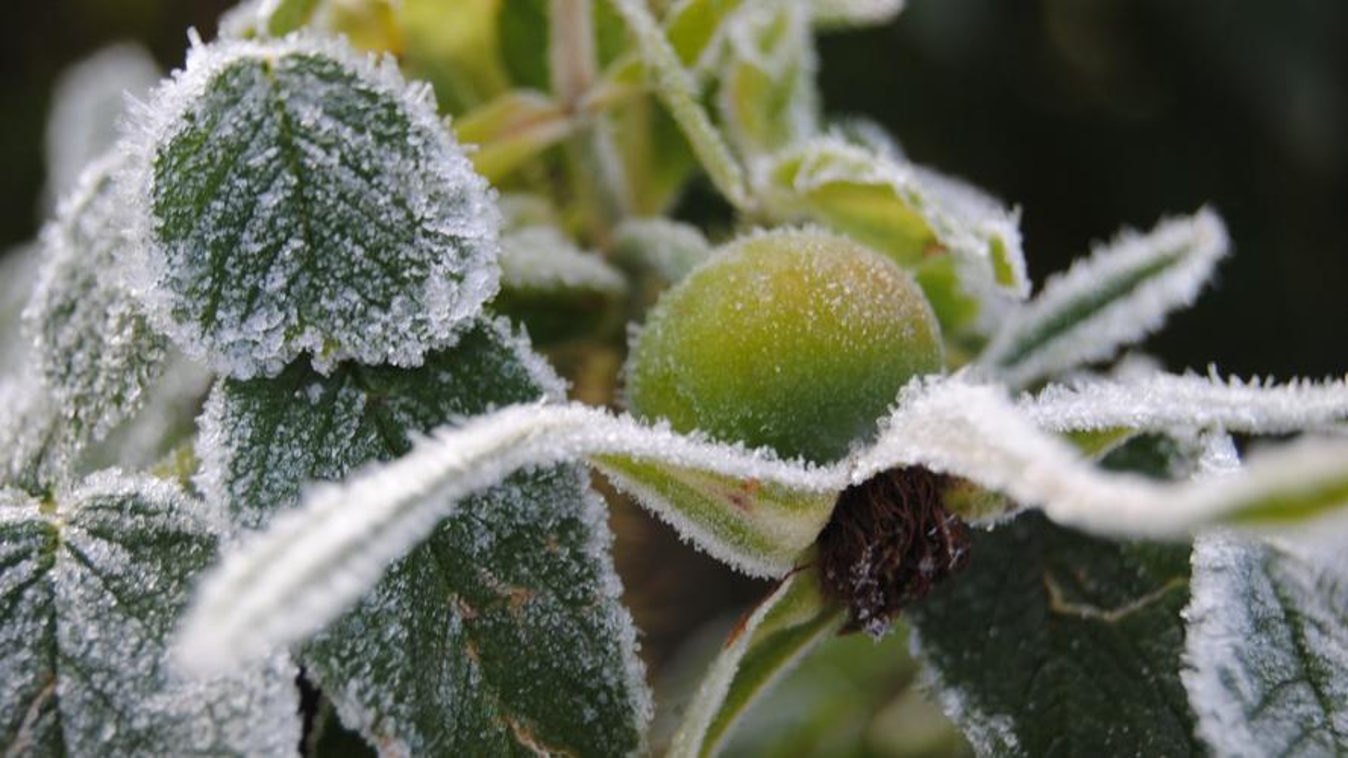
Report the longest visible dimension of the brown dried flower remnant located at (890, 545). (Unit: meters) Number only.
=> 0.012
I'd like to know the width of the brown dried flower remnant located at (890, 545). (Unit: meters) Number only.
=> 0.008
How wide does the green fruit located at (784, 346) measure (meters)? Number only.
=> 0.020
